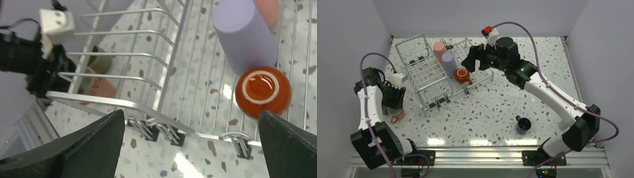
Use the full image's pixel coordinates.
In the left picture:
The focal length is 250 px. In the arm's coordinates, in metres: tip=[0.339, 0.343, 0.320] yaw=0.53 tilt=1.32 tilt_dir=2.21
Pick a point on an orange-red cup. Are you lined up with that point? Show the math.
Orange-red cup: pixel (263, 89)
Spot straight below the gripper: (262, 167)
Gap right in the image ~ 0.027 m
Gap up in the image ~ 0.093 m
Image right, in the arm's axes = (cos(yaw), sin(yaw)) = (cos(0.53), sin(0.53)) = (0.863, 0.506)
Image up, in the arm's axes = (-sin(yaw), cos(yaw)) = (-0.506, 0.863)
Move = gap right * image right + gap up * image up = 0.027 * (0.863, 0.506) + 0.093 * (-0.506, 0.863) = (-0.024, 0.094) m
Target = tip + move = (0.339, 0.343) + (-0.024, 0.094) = (0.315, 0.437) m
Distance to move = sqrt((-0.024)**2 + 0.094**2) = 0.097 m
Lined up (within 0.02 m)? 0.097 >= 0.02, so no
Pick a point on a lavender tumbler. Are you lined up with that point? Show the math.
Lavender tumbler: pixel (244, 33)
Spot straight below the gripper: (262, 167)
Gap right in the image ~ 0.017 m (measured parallel to the ground, though from here the point appears left of the landing spot)
Gap up in the image ~ 0.150 m
Image right, in the arm's axes = (cos(yaw), sin(yaw)) = (cos(0.53), sin(0.53)) = (0.863, 0.506)
Image up, in the arm's axes = (-sin(yaw), cos(yaw)) = (-0.506, 0.863)
Move = gap right * image right + gap up * image up = 0.017 * (0.863, 0.506) + 0.150 * (-0.506, 0.863) = (-0.061, 0.138) m
Target = tip + move = (0.339, 0.343) + (-0.061, 0.138) = (0.278, 0.481) m
Distance to move = sqrt((-0.061)**2 + 0.138**2) = 0.151 m
Lined up (within 0.02 m)? 0.151 >= 0.02, so no
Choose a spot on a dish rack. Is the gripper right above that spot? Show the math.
Dish rack: pixel (82, 100)
Spot straight below the gripper: (262, 167)
Gap right in the image ~ -0.159 m
Gap up in the image ~ 0.054 m
Image right, in the arm's axes = (cos(yaw), sin(yaw)) = (cos(0.53), sin(0.53)) = (0.863, 0.506)
Image up, in the arm's axes = (-sin(yaw), cos(yaw)) = (-0.506, 0.863)
Move = gap right * image right + gap up * image up = -0.159 * (0.863, 0.506) + 0.054 * (-0.506, 0.863) = (-0.165, -0.034) m
Target = tip + move = (0.339, 0.343) + (-0.165, -0.034) = (0.174, 0.309) m
Distance to move = sqrt((-0.165)**2 + (-0.034)**2) = 0.168 m
Lined up (within 0.02 m)? 0.168 >= 0.02, so no
